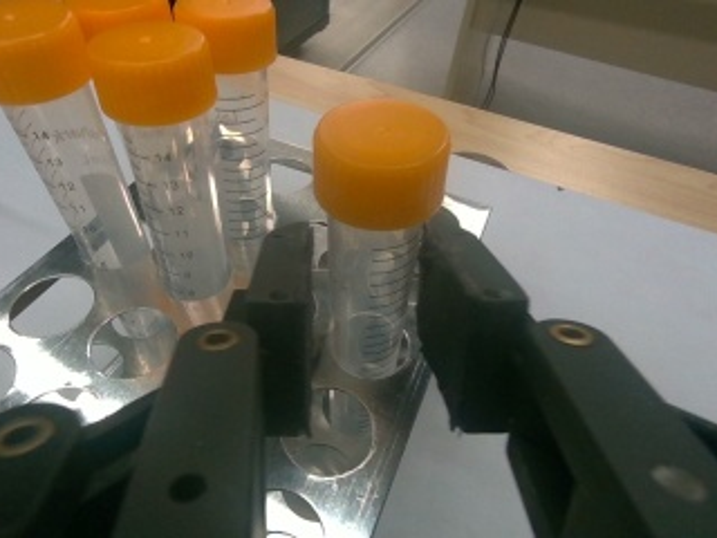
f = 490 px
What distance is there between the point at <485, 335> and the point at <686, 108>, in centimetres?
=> about 231.8 centimeters
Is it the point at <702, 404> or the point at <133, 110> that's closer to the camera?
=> the point at <133, 110>
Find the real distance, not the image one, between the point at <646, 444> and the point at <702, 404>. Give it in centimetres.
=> about 18.2 centimeters
